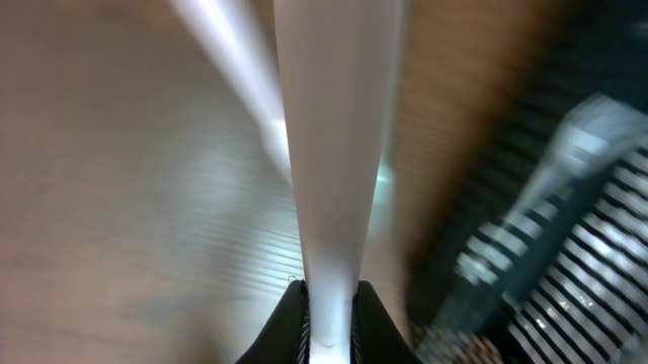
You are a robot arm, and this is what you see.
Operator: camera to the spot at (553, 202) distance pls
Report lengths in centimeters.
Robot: 25.1cm
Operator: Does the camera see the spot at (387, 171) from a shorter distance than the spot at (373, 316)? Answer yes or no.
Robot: no
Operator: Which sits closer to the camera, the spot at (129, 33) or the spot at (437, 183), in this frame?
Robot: the spot at (129, 33)
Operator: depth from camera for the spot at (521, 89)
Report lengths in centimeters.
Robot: 21.8cm
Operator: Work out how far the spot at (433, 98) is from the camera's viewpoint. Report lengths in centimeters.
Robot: 21.5cm
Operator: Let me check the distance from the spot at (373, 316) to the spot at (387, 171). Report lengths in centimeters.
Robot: 17.2cm
